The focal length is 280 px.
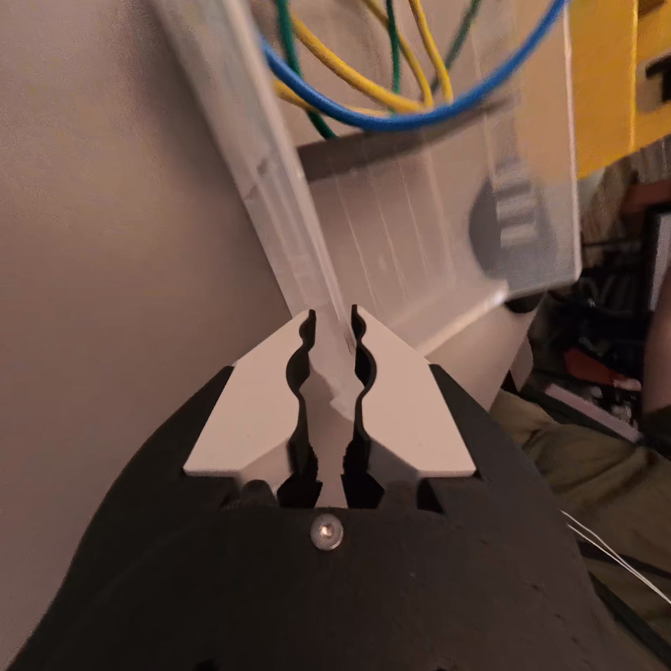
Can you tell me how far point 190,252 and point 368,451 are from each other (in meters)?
0.163

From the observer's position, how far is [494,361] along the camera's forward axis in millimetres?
374

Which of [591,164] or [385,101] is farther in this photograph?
[591,164]

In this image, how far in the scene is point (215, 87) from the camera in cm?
14.2

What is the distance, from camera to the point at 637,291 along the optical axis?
629mm

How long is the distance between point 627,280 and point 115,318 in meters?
2.170

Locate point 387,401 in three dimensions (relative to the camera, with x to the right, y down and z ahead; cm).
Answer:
(1.5, 1.9, 8.1)

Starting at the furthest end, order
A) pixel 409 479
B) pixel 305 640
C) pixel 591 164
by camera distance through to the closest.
pixel 591 164 → pixel 409 479 → pixel 305 640

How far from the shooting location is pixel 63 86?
0.136 m

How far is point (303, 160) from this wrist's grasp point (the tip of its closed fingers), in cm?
12.2

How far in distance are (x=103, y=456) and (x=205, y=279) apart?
0.119 meters

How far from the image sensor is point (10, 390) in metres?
0.139

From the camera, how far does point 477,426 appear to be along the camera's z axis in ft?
0.241

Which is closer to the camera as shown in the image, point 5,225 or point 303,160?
point 5,225

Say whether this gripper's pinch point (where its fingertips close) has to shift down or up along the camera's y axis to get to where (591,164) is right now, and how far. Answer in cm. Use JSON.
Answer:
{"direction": "up", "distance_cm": 16.6}

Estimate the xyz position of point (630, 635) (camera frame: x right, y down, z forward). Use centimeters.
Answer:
(32.0, 32.6, 30.5)

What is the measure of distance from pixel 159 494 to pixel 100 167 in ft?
0.564

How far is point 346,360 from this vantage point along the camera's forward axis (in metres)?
0.159

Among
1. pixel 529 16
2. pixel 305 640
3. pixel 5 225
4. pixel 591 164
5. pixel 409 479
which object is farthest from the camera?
pixel 591 164

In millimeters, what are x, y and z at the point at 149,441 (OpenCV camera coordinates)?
(-47, 26, 71)

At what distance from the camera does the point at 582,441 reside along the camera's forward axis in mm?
452

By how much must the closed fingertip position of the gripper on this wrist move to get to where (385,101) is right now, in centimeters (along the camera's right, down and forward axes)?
(2.9, -11.8, 0.7)

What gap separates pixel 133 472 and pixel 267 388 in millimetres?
37

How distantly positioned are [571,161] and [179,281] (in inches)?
11.87

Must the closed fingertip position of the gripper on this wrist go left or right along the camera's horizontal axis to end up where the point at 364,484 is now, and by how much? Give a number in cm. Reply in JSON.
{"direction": "right", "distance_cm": 2.8}

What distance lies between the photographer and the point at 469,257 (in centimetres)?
29.8

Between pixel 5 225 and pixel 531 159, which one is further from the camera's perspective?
pixel 531 159
